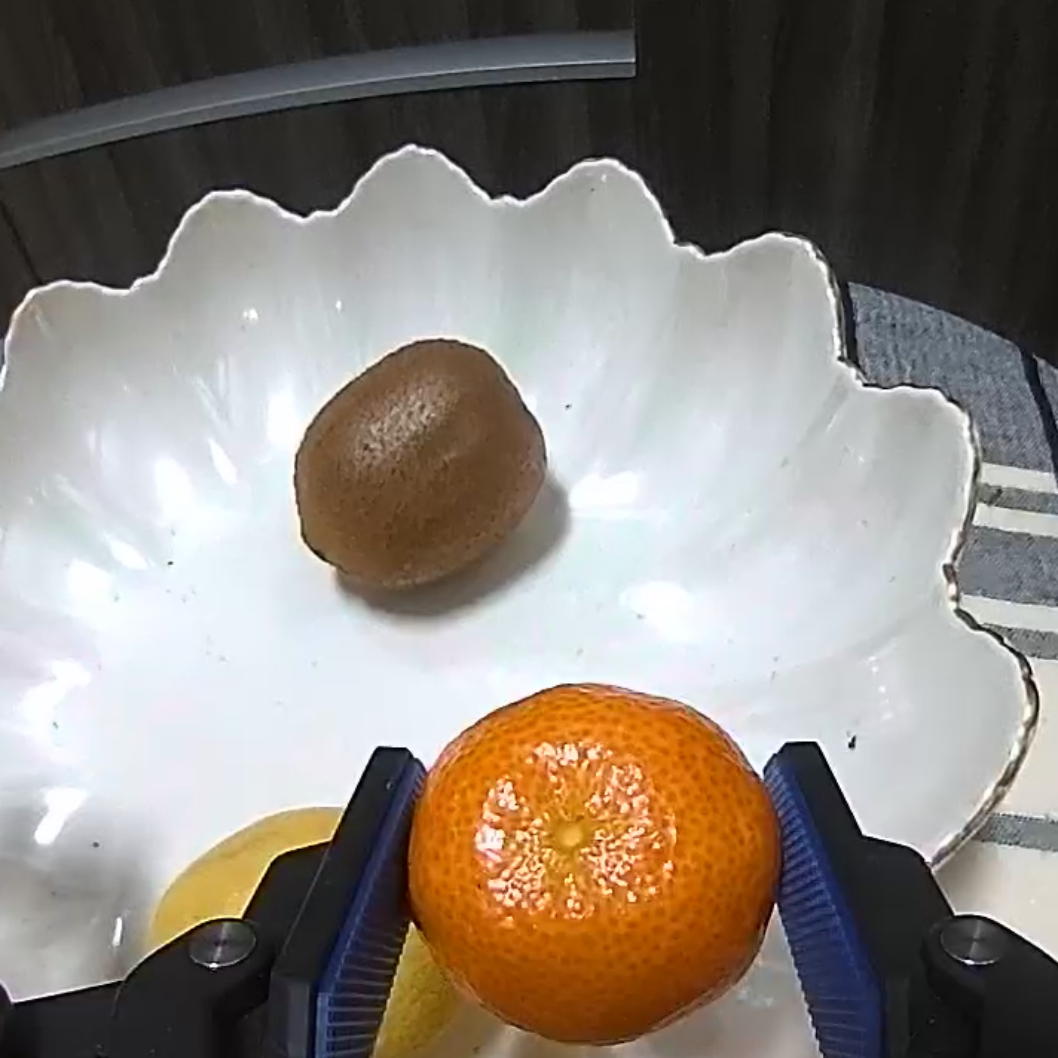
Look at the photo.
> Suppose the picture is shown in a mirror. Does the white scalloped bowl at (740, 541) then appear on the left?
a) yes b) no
a
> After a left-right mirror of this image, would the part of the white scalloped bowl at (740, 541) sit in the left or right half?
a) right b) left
b
